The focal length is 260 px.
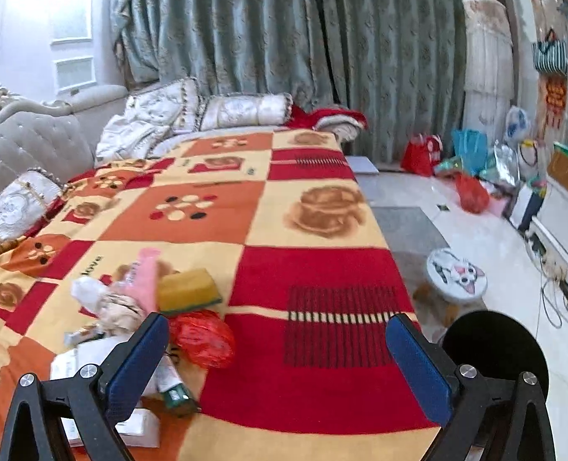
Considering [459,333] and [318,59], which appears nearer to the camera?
[459,333]

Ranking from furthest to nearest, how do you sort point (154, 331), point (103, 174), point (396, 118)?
point (396, 118)
point (103, 174)
point (154, 331)

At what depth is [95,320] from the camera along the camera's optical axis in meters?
0.275

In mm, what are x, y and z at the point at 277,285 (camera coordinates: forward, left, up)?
(332, 8, -71)

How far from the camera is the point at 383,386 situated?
0.207 meters

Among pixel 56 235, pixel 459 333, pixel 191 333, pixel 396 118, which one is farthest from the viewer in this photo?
pixel 396 118

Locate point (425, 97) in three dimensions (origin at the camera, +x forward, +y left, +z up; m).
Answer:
(1.802, -1.244, 1.181)

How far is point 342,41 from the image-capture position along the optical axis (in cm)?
160.9

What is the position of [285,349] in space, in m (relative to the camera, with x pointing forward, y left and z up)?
(0.252, -0.003, -0.125)

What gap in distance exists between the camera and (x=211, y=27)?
1.518m

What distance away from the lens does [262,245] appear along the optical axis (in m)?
0.404

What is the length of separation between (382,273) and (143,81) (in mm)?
2432

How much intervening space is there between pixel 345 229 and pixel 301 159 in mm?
373

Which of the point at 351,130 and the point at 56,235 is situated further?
the point at 351,130

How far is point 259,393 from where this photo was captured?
209 mm

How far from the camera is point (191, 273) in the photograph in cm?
26.5

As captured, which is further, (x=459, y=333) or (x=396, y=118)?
(x=396, y=118)

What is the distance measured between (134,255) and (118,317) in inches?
9.35

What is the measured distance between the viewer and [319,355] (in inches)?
9.56

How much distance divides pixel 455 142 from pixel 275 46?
65.17 inches

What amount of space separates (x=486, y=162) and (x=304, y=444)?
223.8 centimetres

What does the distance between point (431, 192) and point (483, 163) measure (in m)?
0.611

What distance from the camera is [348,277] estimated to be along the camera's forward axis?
1.111 ft
